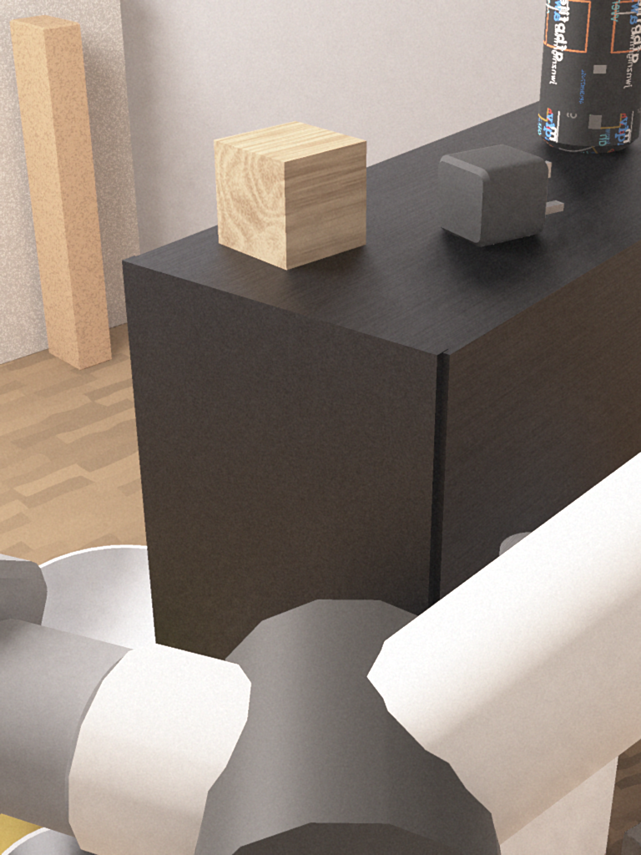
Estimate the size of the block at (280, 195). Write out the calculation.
Real span: about 7.5 cm
Edge pixels: (217, 199), (365, 191)
Apparent span = sqrt((365 - 217)^2 + (199 - 191)^2) = 148 px
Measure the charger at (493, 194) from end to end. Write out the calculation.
Real span: about 5.8 cm
Edge pixels: (436, 205), (547, 184)
Apparent span = sqrt((547 - 436)^2 + (205 - 184)^2) = 113 px
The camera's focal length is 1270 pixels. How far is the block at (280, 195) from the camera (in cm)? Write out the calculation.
Depth = focal length * real span / apparent span = 1270 * 7.5 / 148 = 64.4 cm
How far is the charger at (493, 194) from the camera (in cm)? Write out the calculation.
Depth = focal length * real span / apparent span = 1270 * 5.8 / 113 = 65.2 cm
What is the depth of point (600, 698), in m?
0.323
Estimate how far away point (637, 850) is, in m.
0.771
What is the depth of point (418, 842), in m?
0.294
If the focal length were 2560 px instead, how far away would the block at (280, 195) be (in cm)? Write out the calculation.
Depth = focal length * real span / apparent span = 2560 * 7.5 / 148 = 129.7 cm
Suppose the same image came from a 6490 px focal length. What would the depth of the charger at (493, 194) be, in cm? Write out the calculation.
Depth = focal length * real span / apparent span = 6490 * 5.8 / 113 = 333.1 cm
